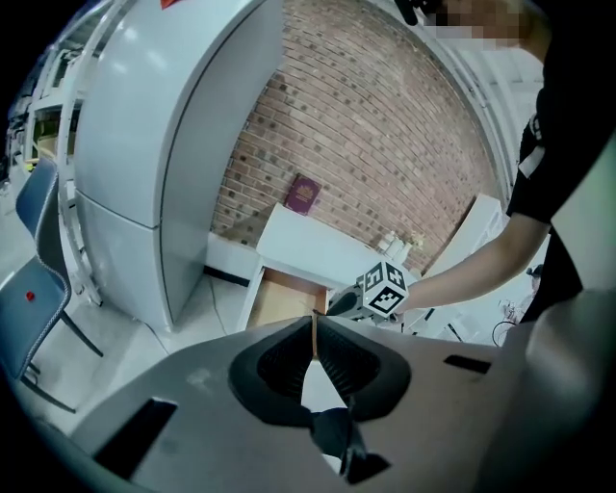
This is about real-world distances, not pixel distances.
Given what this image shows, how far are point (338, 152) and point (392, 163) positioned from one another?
1.326 feet

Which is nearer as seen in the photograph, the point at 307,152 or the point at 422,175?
the point at 307,152

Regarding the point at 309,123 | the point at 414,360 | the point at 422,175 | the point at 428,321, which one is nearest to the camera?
the point at 414,360

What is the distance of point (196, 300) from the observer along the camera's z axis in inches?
30.94

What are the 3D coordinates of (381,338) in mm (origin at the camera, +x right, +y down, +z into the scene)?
(35, 46, 61)

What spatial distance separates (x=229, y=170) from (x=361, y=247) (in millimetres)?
982

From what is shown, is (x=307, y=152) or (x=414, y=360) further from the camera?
(x=307, y=152)

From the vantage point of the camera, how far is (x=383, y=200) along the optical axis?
99.1cm

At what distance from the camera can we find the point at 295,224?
70.4 centimetres

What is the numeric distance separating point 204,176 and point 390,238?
48.30 inches

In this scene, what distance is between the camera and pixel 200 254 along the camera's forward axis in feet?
2.651

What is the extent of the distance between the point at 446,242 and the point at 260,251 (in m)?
1.927

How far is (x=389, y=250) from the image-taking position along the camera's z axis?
1.115 meters

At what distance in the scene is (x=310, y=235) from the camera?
27.33 inches

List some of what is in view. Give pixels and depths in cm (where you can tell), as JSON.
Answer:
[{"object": "tall grey cabinet", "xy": [165, 173]}, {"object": "brick wall", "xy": [385, 125], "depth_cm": 72.7}]

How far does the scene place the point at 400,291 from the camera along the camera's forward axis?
0.227 metres

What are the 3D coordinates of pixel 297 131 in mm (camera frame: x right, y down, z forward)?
(-76, -651, 704)

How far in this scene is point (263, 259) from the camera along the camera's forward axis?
0.463 meters
